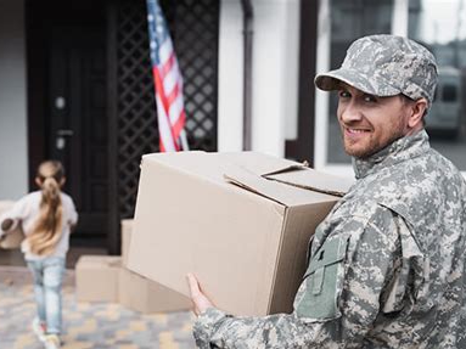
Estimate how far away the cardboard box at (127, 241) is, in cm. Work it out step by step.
Opposite edges: (126, 219), (126, 265)
Physical size ≈ 38.4 cm
Apparent size = 265 − 219 = 46 px
Focal length ≈ 760 px
Depth = focal length × physical size / apparent size = 760 × 38.4 / 46 = 634.4 cm
